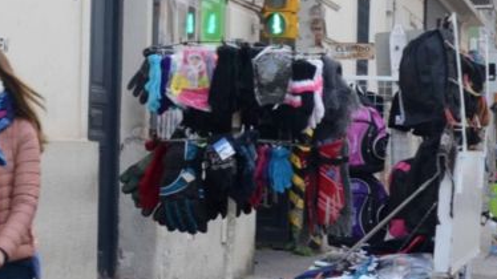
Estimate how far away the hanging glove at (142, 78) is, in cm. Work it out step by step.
Endpoints: (146, 54), (140, 103)
Actual span ≈ 21.1 cm
Span in pixels = sqrt((146 - 140)^2 + (103 - 54)^2) = 49 px
Focal length ≈ 1210 px
Distance = focal length * actual span / span in pixels = 1210 * 21.1 / 49 = 521.0 cm
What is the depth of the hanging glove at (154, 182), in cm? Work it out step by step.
Endpoints: (157, 139), (144, 216)
Actual span ≈ 33.7 cm
Span in pixels = sqrt((157 - 144)^2 + (216 - 139)^2) = 78 px
Distance = focal length * actual span / span in pixels = 1210 * 33.7 / 78 = 522.8 cm
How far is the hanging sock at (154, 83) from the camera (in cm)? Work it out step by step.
Endpoints: (154, 53), (152, 113)
Actual span ≈ 25.3 cm
Span in pixels = sqrt((154 - 152)^2 + (113 - 53)^2) = 60 px
Distance = focal length * actual span / span in pixels = 1210 * 25.3 / 60 = 510.2 cm
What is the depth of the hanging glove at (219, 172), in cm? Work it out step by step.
Endpoints: (220, 136), (218, 218)
Actual span ≈ 32.7 cm
Span in pixels = sqrt((220 - 218)^2 + (218 - 136)^2) = 82 px
Distance = focal length * actual span / span in pixels = 1210 * 32.7 / 82 = 482.5 cm
